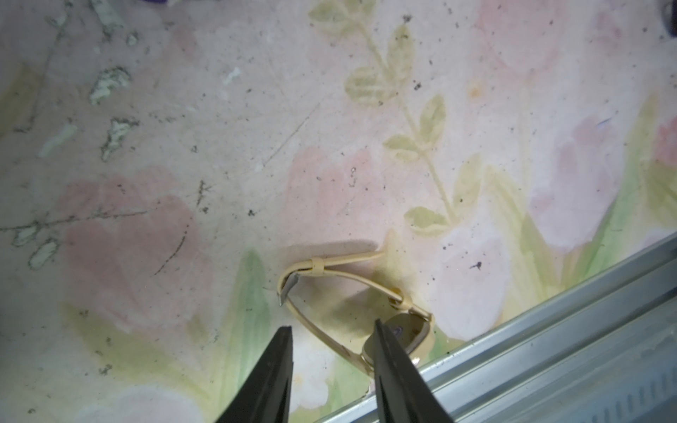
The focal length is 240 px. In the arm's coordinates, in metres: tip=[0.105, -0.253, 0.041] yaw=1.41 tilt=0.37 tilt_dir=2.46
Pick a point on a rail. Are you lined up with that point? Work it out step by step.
Rail: pixel (549, 347)
Spot straight below the gripper: (322, 297)
Gap right in the picture: about 0.156 m
Gap up in the picture: about -0.051 m
Picture right, in the arm's axes = (cos(yaw), sin(yaw)) = (cos(1.41), sin(1.41)) = (0.160, 0.987)
Picture up, in the arm's axes = (-sin(yaw), cos(yaw)) = (-0.987, 0.160)
Move = gap right * picture right + gap up * picture up = 0.156 * (0.160, 0.987) + (-0.051) * (-0.987, 0.160) = (0.075, 0.146) m
New position = tip + move = (0.105, -0.253) + (0.075, 0.146) = (0.180, -0.107) m
Length of the move = sqrt(0.075^2 + 0.146^2) = 0.164 m
Lined up (within 0.02 m)? 0.164 >= 0.02, so no
